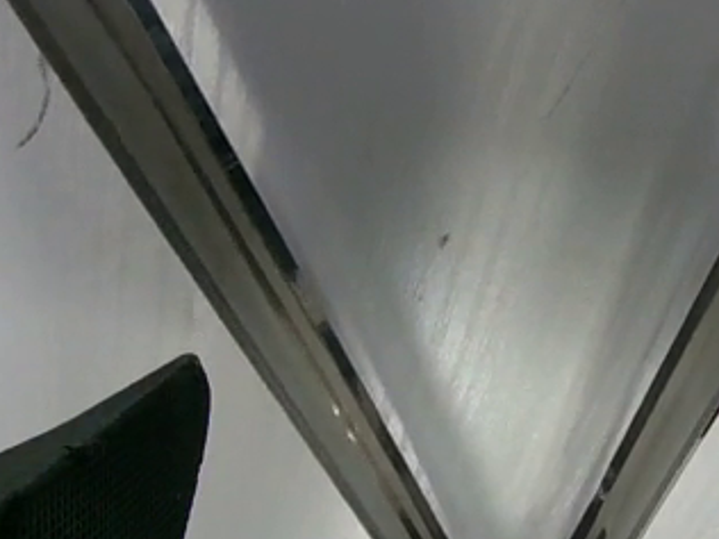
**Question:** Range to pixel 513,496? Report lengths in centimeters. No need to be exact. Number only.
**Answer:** 18

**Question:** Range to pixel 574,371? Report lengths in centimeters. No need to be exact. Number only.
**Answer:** 15

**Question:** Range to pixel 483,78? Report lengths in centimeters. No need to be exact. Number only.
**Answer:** 12

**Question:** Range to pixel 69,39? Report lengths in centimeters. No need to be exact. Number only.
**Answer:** 13

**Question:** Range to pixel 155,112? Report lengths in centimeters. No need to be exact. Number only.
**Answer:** 13

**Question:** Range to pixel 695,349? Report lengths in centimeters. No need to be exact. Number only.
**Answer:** 14

